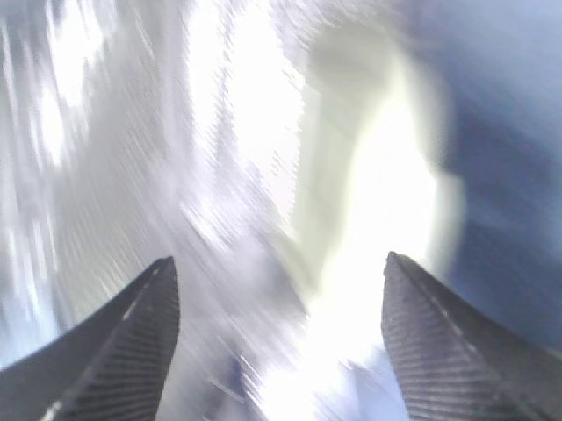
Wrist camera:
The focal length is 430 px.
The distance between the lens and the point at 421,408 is 9.3cm.
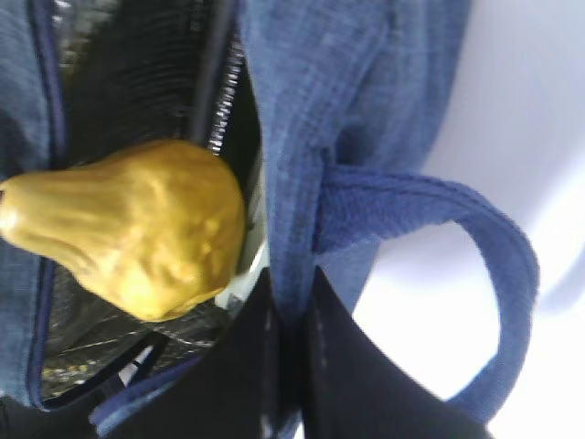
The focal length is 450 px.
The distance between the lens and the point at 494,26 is 19.6cm.
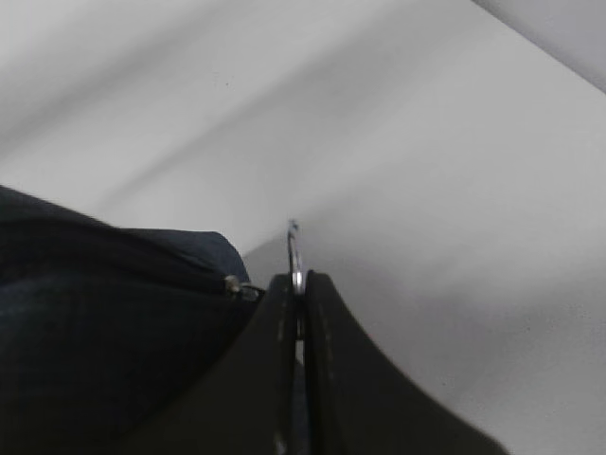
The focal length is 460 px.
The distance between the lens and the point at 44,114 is 35.5cm.
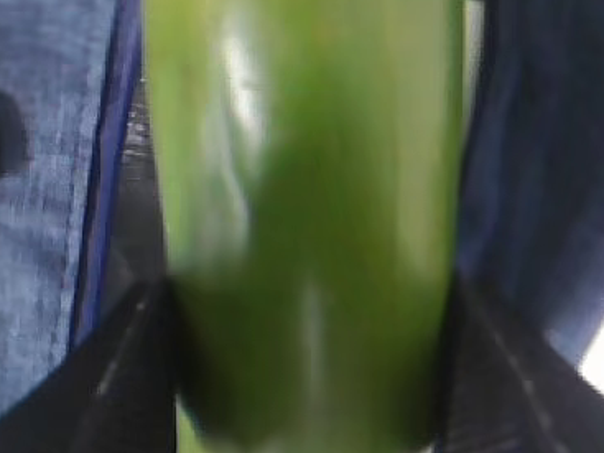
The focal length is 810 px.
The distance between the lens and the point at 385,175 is 9.1cm.
